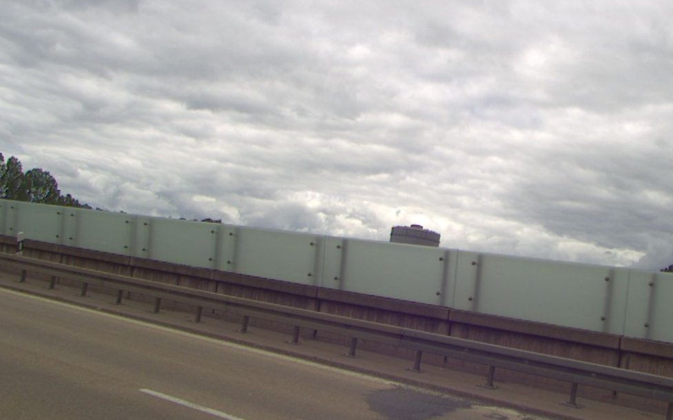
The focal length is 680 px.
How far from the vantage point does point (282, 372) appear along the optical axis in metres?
9.66

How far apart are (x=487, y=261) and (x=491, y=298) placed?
1.98 feet

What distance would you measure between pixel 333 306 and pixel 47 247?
32.5ft

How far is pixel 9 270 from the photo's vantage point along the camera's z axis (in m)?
20.8

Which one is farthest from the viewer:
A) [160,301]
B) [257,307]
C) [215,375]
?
[160,301]

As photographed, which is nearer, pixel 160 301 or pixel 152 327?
pixel 152 327

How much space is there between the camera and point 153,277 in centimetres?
1683

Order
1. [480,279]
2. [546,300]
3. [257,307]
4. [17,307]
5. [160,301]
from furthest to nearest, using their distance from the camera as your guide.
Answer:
[160,301] → [17,307] → [257,307] → [480,279] → [546,300]

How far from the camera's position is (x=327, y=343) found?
13.4 m

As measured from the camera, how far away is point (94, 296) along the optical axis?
17430 mm

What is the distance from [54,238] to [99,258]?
7.81 feet

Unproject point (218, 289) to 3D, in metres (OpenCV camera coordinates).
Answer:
(-2.58, 1.71, 15.44)

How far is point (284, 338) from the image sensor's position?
13402mm

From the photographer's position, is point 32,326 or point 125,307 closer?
point 32,326

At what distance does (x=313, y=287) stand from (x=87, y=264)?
757cm

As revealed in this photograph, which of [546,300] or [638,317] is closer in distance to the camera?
[638,317]

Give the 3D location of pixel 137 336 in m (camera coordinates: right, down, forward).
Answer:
(-3.24, 2.02, 11.56)

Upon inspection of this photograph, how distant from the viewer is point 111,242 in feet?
59.0

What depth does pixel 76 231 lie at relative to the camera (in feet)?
62.1

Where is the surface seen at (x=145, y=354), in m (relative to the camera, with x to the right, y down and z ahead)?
(-2.67, 1.98, 9.89)

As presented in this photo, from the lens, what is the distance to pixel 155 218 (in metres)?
16.8

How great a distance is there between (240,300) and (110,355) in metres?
5.67

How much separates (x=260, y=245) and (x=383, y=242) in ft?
10.4
